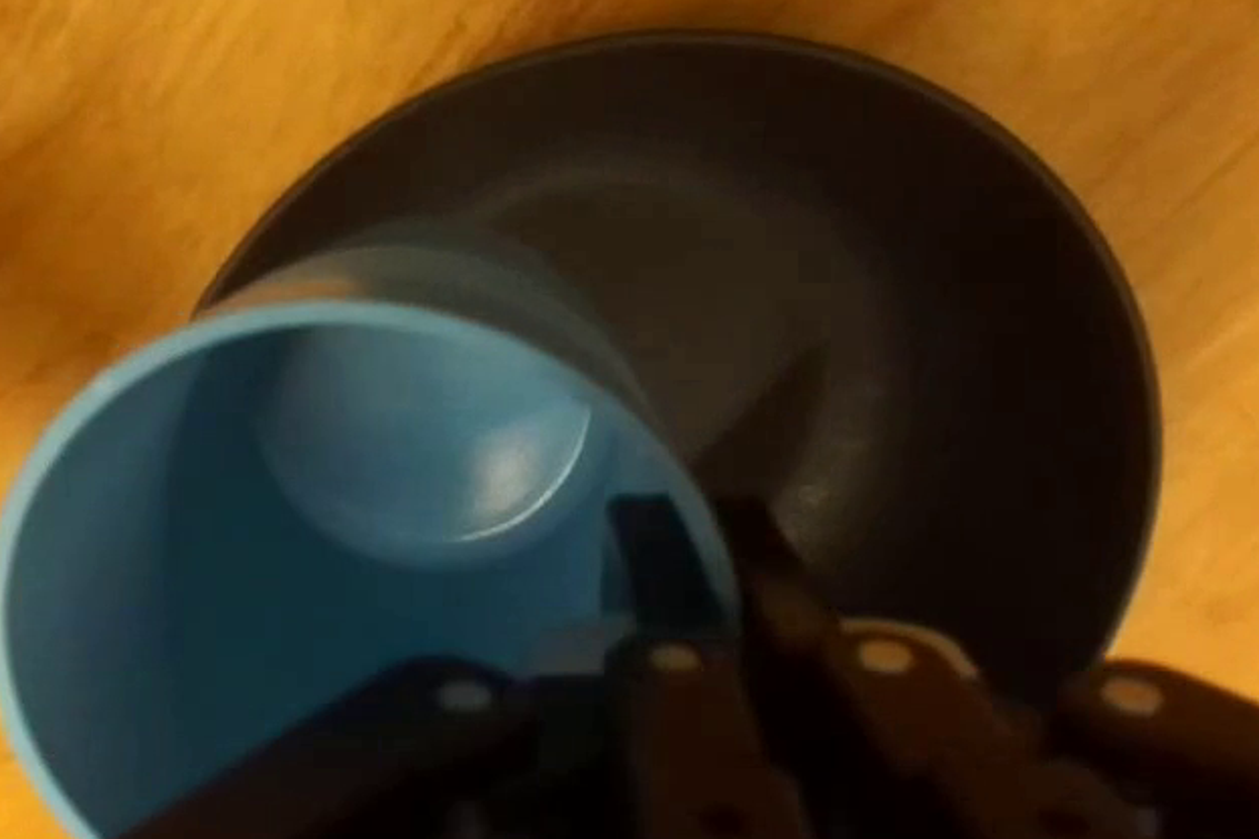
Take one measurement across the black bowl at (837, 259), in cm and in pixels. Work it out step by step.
True size ≈ 14.0 cm
Edge pixels: (394, 109), (1156, 479)
Size in the image = √((1156 − 394)² + (479 − 109)²) = 847 px
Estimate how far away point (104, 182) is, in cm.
28.8
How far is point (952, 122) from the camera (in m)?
0.221
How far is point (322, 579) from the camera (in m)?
0.227
